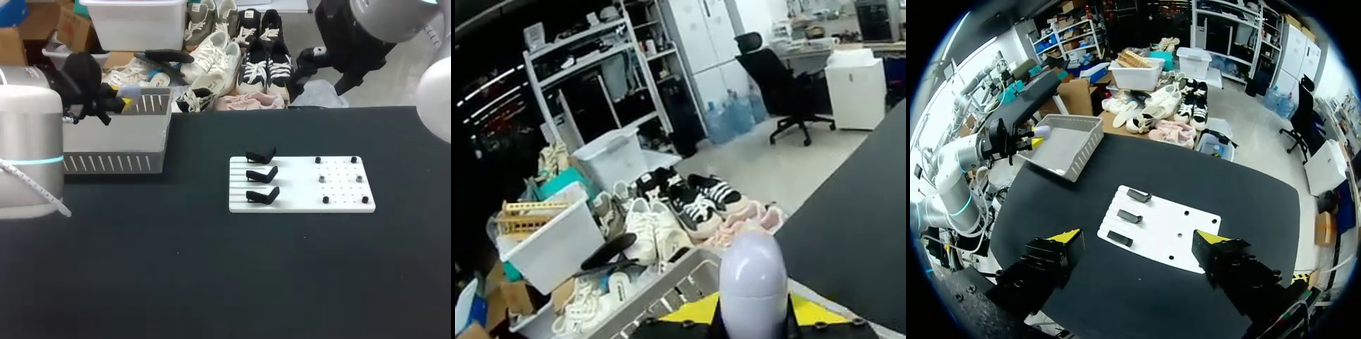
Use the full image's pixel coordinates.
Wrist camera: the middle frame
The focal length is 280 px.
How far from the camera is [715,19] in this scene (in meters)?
3.217

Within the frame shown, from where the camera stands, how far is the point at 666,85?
320.8 cm

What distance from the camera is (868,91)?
73.86 inches

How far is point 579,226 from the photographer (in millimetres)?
958

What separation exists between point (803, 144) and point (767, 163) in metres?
0.402

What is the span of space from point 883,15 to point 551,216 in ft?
9.725

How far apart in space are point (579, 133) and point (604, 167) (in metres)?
1.638

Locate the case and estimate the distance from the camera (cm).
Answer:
[752, 296], 8.0 cm

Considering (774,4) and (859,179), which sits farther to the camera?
(774,4)

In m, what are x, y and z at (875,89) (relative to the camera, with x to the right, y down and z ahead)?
(1.551, -0.704, 1.861)

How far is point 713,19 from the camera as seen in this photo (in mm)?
3202

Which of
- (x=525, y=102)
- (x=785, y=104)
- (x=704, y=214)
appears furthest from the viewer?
(x=525, y=102)

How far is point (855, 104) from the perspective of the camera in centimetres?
202.8

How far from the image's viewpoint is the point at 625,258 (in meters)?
0.806

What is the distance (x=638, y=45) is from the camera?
2.875 metres

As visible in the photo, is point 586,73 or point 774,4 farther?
point 774,4

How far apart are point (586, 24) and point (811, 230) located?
3101 mm

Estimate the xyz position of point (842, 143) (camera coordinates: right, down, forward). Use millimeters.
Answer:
(1331, -239, 2083)
